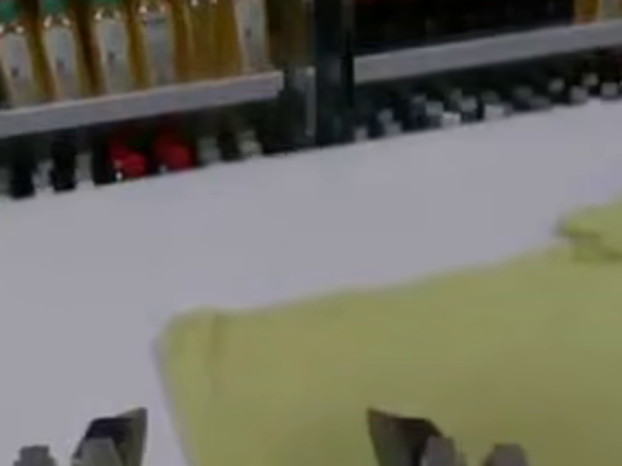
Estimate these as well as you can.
**Tell me the distance from the camera to the lime-green T-shirt located at [607, 366]. Spell it out.**
forty-one centimetres

**Tell me the distance from the camera to the surface at [51, 71]. Spell it out.**
one hundred seven centimetres

**Tell me the distance from the camera to the surface at [25, 300]. Spell it out.**
forty-seven centimetres

**Tell me the distance from the camera to the surface at [601, 348]. Spell it out.**
forty-three centimetres

**Tell me the distance from the camera to the surface at [340, 300]. Spell it out.**
forty-seven centimetres

